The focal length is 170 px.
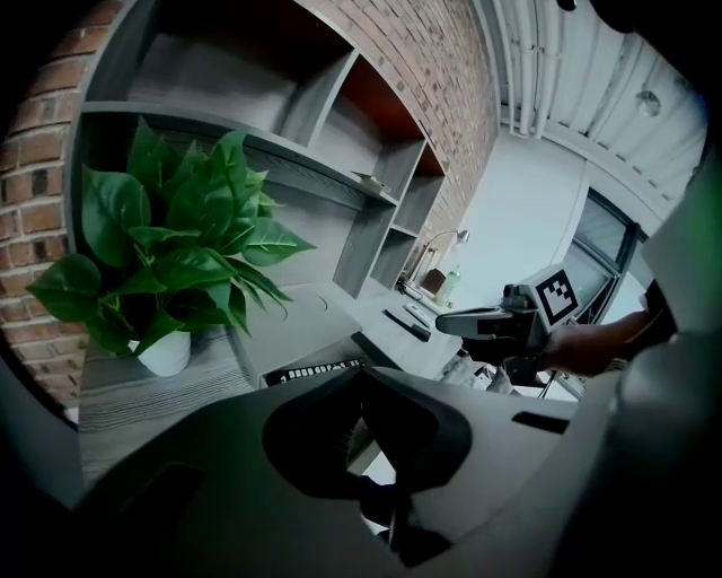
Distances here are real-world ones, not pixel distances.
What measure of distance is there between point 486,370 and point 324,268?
6.961 feet

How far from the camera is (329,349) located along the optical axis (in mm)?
344

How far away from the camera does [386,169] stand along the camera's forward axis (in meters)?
0.459

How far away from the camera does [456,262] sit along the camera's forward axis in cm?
179.6

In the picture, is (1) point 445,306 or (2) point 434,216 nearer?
(1) point 445,306

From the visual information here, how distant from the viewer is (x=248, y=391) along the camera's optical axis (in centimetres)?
21.1

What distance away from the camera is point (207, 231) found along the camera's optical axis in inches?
4.37

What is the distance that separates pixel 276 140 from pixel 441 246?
1710 mm

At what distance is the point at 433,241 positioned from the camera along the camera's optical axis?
132.1 cm

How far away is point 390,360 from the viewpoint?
1.114 feet

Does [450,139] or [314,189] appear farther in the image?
[450,139]

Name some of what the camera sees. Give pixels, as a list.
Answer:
- remote [316,371]

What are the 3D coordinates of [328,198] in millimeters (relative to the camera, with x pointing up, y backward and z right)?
(237, -422, -80)

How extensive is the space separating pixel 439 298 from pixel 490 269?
1316 mm

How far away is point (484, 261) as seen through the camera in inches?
63.38

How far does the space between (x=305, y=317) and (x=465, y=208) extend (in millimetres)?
1958

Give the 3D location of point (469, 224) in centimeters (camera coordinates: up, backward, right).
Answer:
(70.4, -165.3, 124.3)

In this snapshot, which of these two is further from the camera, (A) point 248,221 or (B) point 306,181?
(B) point 306,181
